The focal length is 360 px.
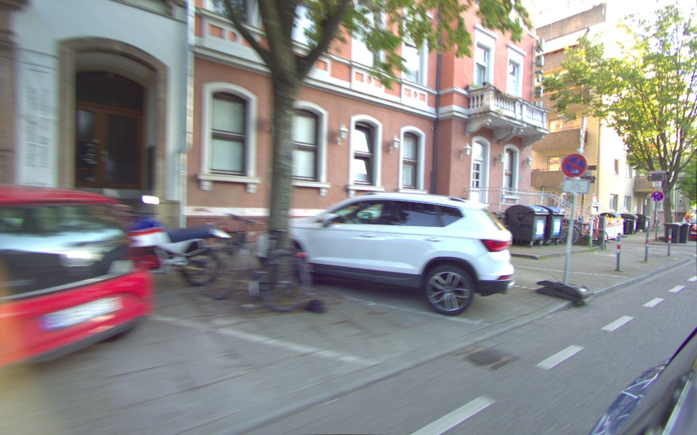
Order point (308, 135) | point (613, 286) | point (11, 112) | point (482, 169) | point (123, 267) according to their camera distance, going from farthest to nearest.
point (482, 169) → point (308, 135) → point (613, 286) → point (11, 112) → point (123, 267)

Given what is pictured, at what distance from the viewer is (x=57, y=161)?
23.1ft

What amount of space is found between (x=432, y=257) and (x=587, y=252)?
9953 mm

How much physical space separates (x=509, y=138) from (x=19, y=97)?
15.9 meters

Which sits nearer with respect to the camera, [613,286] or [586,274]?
[613,286]

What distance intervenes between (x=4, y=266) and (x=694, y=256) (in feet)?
57.7

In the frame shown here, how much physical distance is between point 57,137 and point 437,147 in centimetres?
1167

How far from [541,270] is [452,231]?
4.67m

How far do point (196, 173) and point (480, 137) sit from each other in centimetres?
1111

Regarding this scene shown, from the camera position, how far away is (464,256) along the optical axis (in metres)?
4.89

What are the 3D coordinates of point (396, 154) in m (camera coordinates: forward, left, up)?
(12.78, -1.88, 2.02)

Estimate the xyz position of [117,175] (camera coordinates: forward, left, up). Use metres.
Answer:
(8.98, 5.63, 0.90)

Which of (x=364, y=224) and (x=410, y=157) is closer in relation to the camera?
(x=364, y=224)

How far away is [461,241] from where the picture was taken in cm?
495

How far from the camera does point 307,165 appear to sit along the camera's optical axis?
10.9 metres

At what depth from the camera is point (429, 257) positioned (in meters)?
5.10

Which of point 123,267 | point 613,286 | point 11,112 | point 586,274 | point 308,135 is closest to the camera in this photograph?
point 123,267

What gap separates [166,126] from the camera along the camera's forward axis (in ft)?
26.9

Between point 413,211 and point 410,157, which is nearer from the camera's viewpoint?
point 413,211

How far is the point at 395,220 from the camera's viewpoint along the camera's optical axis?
5338 millimetres

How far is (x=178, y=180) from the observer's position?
8.42m

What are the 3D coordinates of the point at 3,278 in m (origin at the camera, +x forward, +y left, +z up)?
(2.42, 2.29, -0.42)

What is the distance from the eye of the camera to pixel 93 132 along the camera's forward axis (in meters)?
8.66
